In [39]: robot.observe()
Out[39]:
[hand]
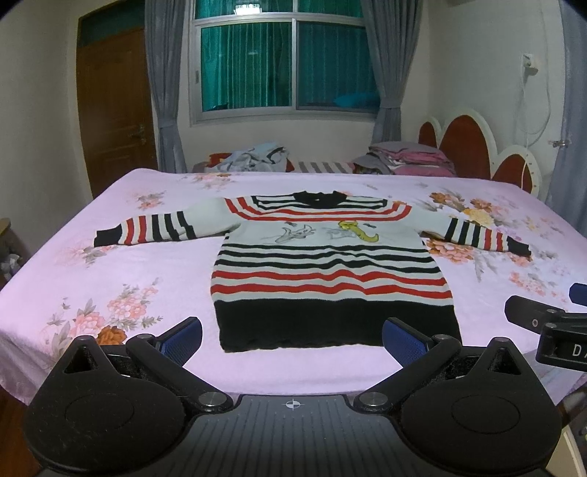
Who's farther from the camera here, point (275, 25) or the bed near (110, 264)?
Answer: point (275, 25)
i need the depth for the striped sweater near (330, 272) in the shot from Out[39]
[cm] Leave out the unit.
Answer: 48.6
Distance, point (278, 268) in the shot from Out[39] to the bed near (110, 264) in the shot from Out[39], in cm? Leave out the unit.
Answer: 35.5
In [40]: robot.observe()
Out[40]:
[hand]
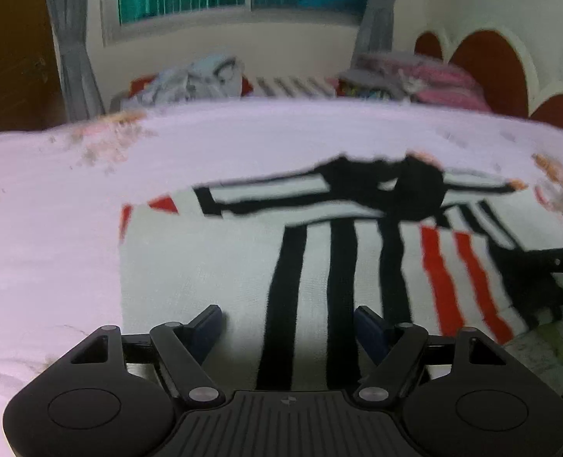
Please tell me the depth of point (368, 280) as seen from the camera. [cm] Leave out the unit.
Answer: 17.7
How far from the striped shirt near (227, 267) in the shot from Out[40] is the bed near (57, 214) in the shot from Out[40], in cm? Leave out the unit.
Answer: 19.3
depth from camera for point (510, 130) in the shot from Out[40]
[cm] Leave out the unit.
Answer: 47.8
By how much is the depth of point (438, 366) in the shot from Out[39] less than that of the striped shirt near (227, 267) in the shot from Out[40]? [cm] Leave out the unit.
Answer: 10.9
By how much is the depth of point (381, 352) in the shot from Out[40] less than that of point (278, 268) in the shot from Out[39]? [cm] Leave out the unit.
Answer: 39.0
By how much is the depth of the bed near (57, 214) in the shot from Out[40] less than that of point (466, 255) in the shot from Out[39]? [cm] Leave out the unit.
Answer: 32.0
